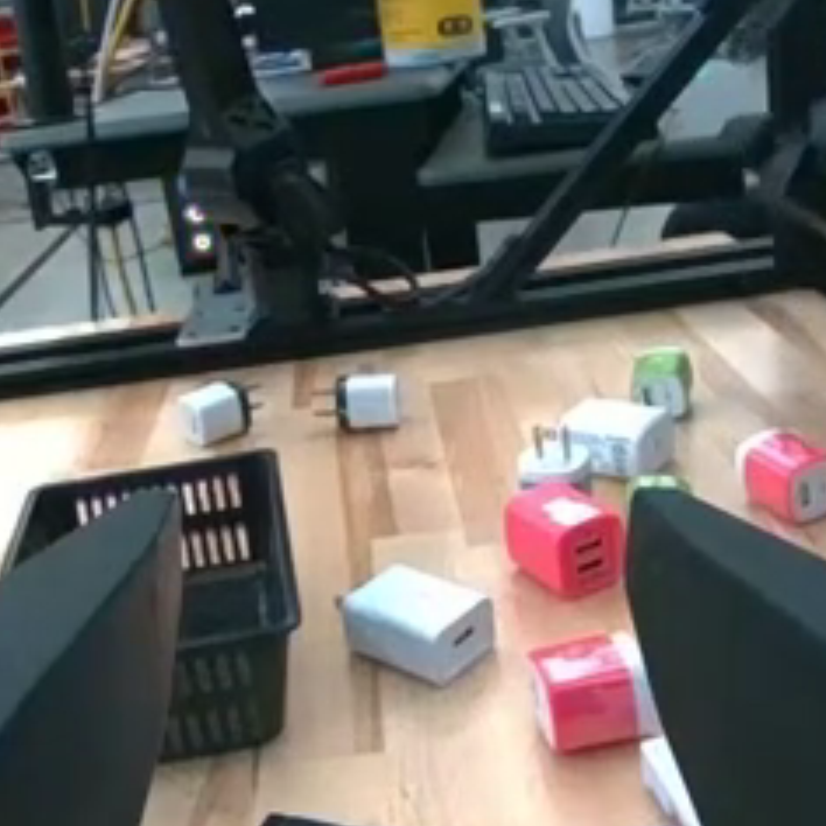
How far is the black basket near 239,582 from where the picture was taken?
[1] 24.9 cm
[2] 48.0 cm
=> [2]
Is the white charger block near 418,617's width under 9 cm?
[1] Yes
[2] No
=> [1]
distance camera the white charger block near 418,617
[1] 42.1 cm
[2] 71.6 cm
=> [1]
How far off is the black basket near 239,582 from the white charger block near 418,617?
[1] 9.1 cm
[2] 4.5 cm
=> [1]
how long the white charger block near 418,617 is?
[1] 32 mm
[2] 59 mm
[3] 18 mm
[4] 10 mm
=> [2]
